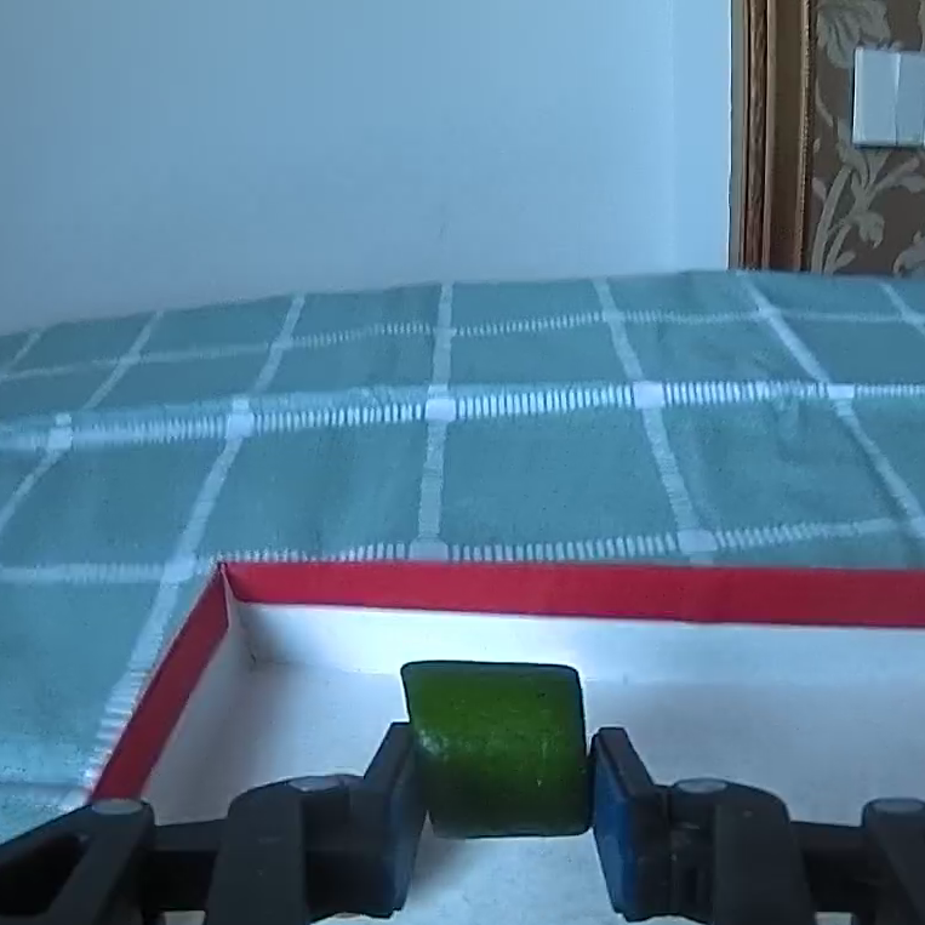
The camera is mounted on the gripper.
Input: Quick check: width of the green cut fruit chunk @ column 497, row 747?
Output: roughly 26 millimetres
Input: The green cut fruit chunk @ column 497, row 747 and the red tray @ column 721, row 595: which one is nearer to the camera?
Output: the green cut fruit chunk
